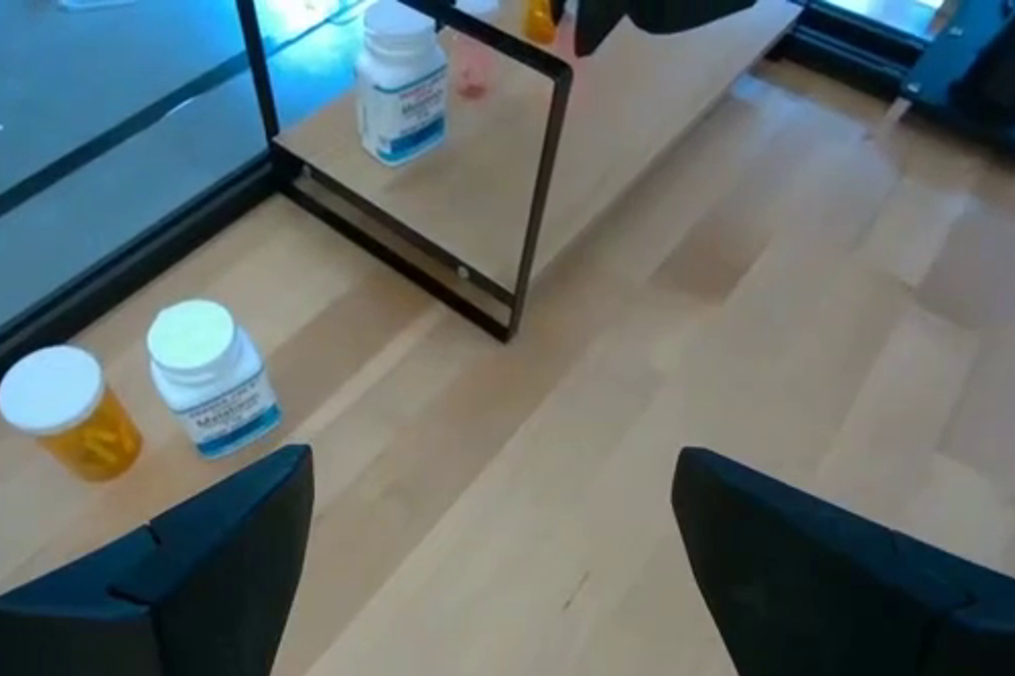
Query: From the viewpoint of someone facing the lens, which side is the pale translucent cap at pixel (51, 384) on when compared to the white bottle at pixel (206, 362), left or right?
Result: right
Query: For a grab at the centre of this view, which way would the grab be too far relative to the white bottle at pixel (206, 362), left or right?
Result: right
